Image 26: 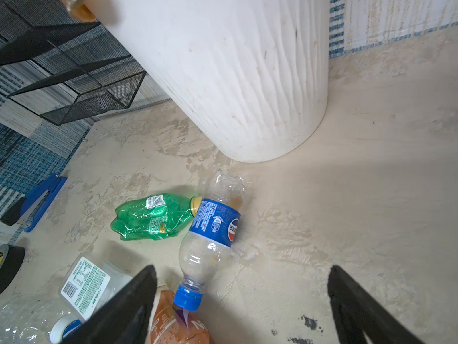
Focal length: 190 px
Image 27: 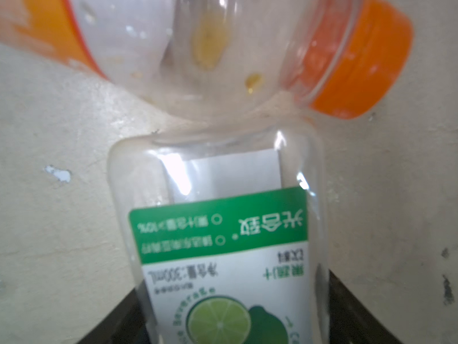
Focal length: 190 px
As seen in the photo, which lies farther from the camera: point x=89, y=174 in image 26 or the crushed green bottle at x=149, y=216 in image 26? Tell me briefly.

Point x=89, y=174 in image 26, I'd say.

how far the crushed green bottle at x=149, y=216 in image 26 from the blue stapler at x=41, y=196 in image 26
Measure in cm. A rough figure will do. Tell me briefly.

They're about 45 centimetres apart.

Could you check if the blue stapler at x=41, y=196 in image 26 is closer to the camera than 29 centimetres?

no

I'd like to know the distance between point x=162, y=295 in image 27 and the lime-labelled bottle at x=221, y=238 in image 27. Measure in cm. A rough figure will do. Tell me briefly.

Around 3 centimetres.

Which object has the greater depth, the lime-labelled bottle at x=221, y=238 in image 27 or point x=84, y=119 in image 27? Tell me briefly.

My answer is point x=84, y=119 in image 27.

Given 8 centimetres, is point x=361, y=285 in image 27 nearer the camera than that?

no

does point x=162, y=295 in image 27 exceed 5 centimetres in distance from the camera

yes

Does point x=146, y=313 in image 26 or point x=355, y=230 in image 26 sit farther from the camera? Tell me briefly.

Point x=355, y=230 in image 26 is further.

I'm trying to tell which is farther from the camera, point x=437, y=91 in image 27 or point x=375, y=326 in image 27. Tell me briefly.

Point x=437, y=91 in image 27 is further away.

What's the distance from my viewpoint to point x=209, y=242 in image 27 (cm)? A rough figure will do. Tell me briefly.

Close to 6 centimetres.

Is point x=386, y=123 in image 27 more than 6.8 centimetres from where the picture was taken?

yes

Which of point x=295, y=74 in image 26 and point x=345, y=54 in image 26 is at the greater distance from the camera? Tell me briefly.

Point x=345, y=54 in image 26 is further.

